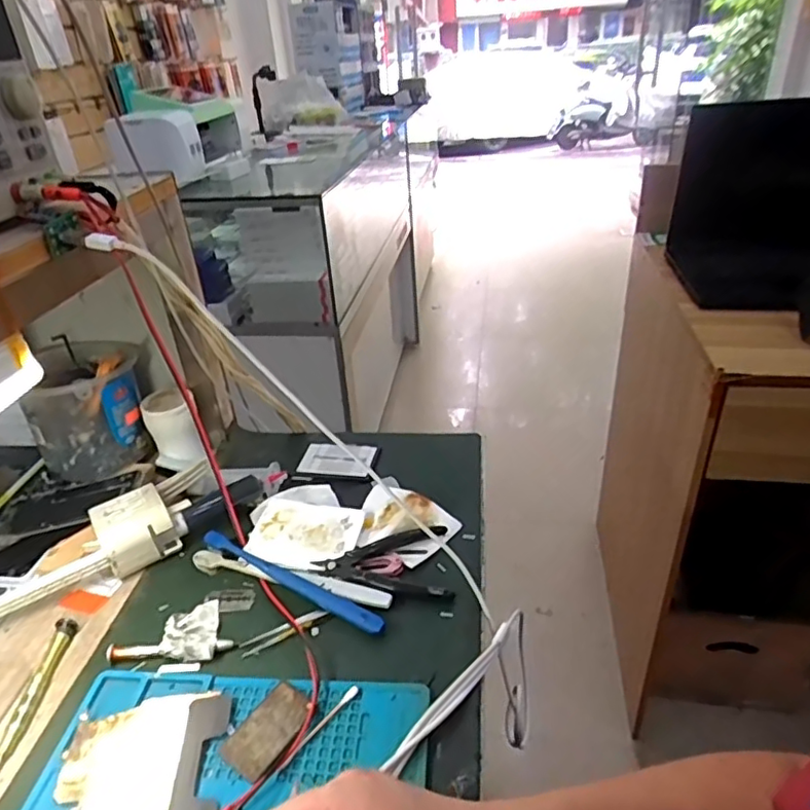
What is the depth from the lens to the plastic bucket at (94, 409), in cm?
65.3
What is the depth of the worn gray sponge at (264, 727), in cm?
40.6
